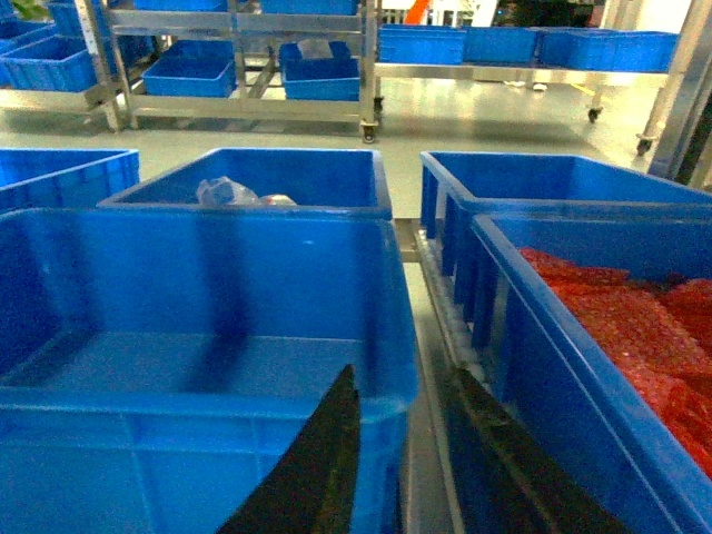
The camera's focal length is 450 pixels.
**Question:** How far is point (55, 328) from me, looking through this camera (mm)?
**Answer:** 548mm.

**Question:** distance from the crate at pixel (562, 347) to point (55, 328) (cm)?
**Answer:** 57.3cm.

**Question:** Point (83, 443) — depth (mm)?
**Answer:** 220mm.

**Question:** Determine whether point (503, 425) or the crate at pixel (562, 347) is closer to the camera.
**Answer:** Point (503, 425).

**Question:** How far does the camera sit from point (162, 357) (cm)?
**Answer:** 52.1cm.

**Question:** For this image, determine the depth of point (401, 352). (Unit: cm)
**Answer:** 25.7cm.

